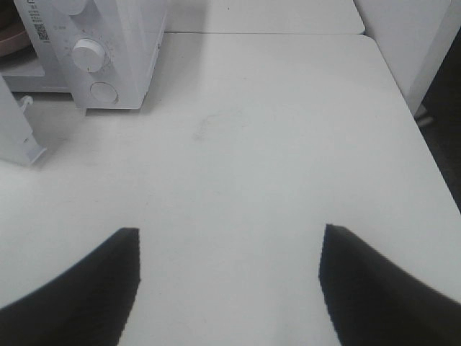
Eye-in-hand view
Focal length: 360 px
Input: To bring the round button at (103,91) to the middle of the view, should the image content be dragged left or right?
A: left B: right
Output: B
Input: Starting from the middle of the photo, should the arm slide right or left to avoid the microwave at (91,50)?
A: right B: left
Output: A
